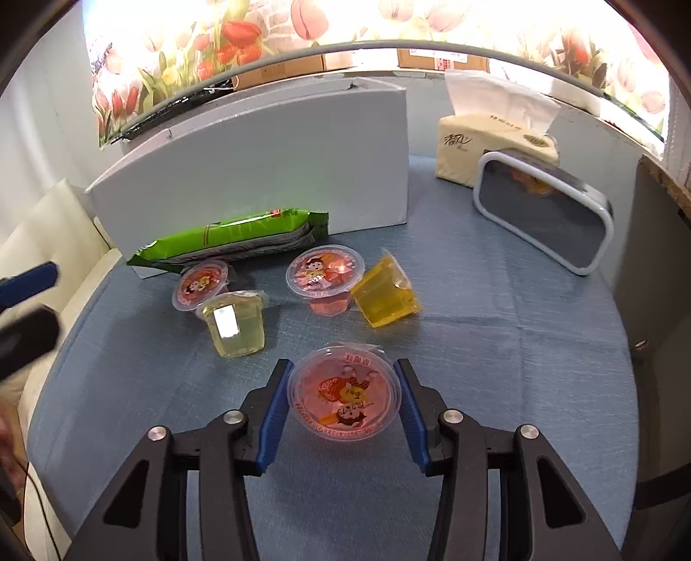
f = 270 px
- the surface at (x=349, y=395) z distance from camera: 9.7 centimeters
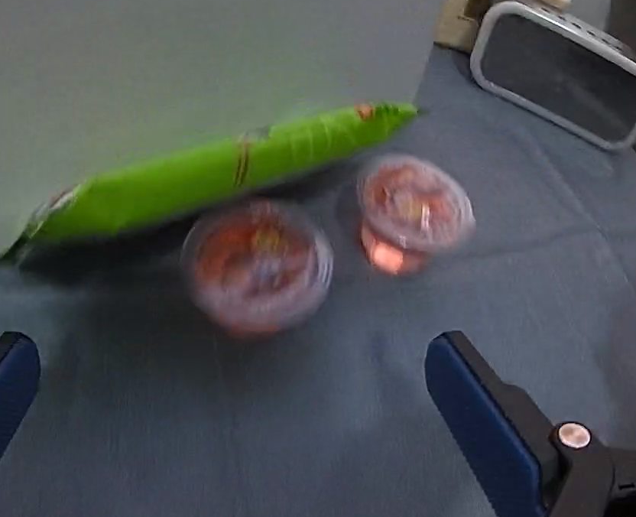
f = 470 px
- the surface at (x=328, y=14) z distance from camera: 16.6 centimeters
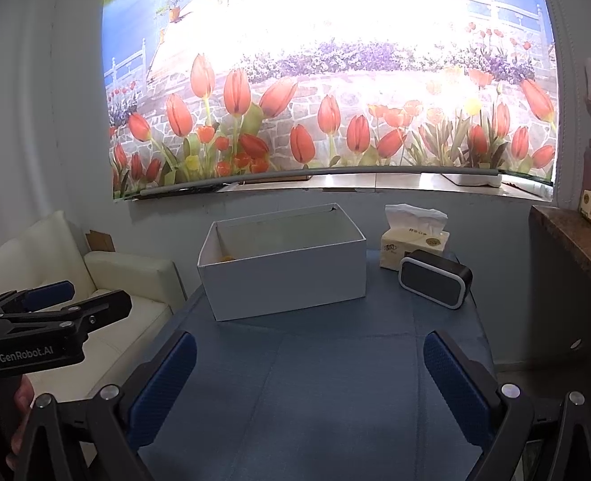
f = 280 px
- the surface at (x=343, y=271) z distance from camera: 46.4 centimeters
